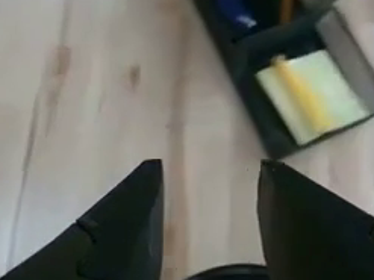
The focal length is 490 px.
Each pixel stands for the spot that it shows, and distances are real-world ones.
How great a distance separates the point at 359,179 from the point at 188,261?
0.173 meters

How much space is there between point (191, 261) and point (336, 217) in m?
0.344

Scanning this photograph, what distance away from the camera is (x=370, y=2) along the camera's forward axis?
1.657 ft

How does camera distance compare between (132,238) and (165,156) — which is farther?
(165,156)

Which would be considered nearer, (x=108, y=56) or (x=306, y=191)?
(x=306, y=191)

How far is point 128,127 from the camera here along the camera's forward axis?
1.423 ft

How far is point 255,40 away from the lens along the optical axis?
0.420 metres

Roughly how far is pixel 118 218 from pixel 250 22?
1.311ft

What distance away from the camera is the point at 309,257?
81 mm

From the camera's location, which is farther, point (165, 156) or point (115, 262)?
point (165, 156)

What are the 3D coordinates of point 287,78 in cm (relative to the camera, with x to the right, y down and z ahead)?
(9.0, -5.7, 44.5)

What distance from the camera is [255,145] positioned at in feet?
1.467

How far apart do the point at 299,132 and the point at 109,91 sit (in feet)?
0.562

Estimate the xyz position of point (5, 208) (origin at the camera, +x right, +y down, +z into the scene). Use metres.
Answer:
(-0.147, 0.055, 0.400)

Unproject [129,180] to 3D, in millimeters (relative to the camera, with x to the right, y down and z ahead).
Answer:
(-11, 8, 94)

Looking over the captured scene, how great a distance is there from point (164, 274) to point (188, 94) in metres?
0.157

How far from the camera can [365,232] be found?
0.075m

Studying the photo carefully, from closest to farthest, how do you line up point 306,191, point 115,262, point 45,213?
1. point 115,262
2. point 306,191
3. point 45,213

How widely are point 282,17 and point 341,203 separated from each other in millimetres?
380

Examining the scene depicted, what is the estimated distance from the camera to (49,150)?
41.8 cm

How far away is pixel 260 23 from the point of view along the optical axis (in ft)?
1.484

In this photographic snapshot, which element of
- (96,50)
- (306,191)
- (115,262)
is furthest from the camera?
(96,50)

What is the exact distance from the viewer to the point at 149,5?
0.467 metres
